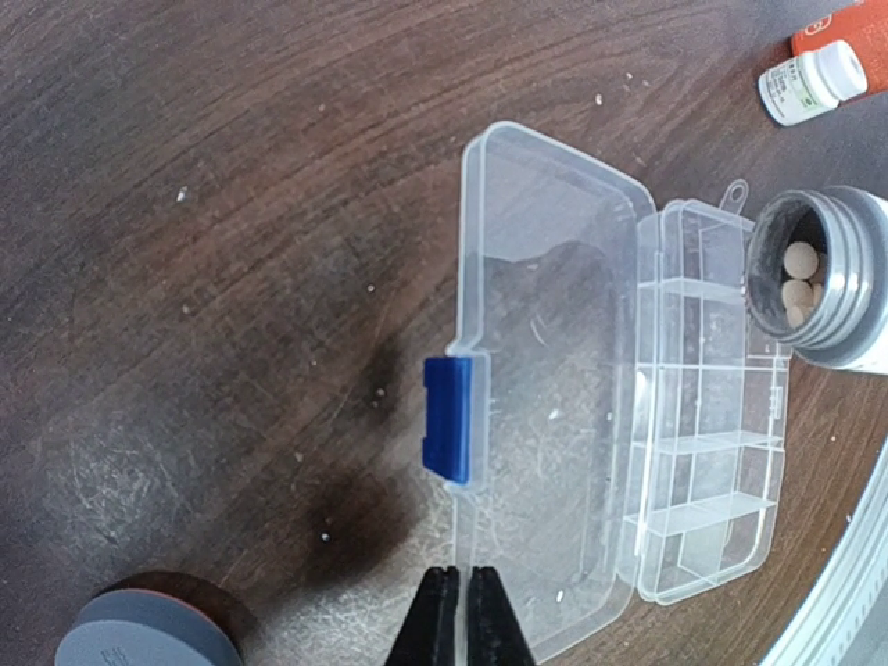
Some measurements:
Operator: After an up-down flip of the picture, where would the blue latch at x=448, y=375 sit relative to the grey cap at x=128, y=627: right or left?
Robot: right
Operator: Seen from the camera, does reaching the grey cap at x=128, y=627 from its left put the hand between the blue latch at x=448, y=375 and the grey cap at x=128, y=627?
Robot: no
